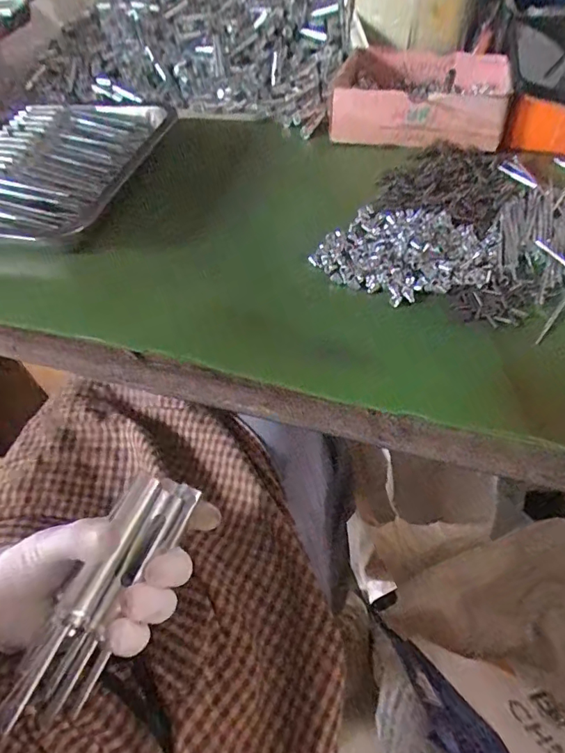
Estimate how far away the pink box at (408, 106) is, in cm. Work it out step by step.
Endpoints: (331, 93), (509, 104)
Real span ≈ 19.5 cm
Span in the image = √((509 − 331)² + (104 − 93)²) = 178 px
Focal length ≈ 480 px
Distance = focal length × real span / span in the image = 480 × 19.5 / 178 = 52.6 cm
